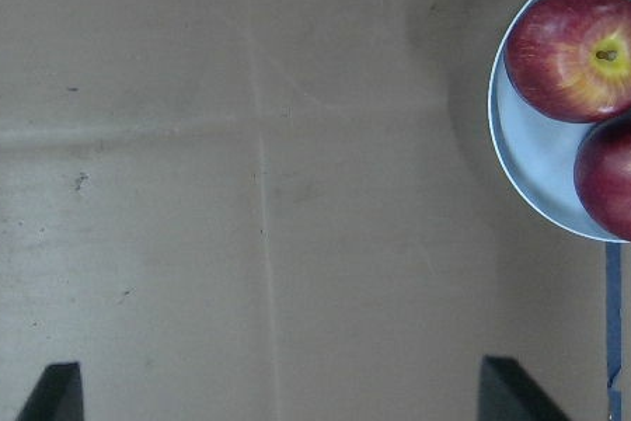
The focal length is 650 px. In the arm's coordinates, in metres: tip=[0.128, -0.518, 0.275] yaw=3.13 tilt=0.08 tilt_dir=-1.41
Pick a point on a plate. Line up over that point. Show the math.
Plate: at (520, 142)
Spot straight below the gripper: (254, 213)
Error right in the image ≈ 0.171 m
Error up in the image ≈ 0.045 m
Image right, in the arm's axes = (cos(yaw), sin(yaw)) = (cos(3.13), sin(3.13)) = (-1.000, 0.012)
Image up, in the arm's axes = (-sin(yaw), cos(yaw)) = (-0.012, -1.000)
Move = error right · image right + error up · image up = 0.171 · (-1.000, 0.012) + 0.045 · (-0.012, -1.000) = (-0.172, -0.043) m
Target = tip + move = (0.128, -0.518) + (-0.172, -0.043) = (-0.044, -0.561) m
Length of the move = √((-0.172)² + (-0.043)²) = 0.177 m
Already lined up (within 0.02 m)? 0.177 ≥ 0.02, so no
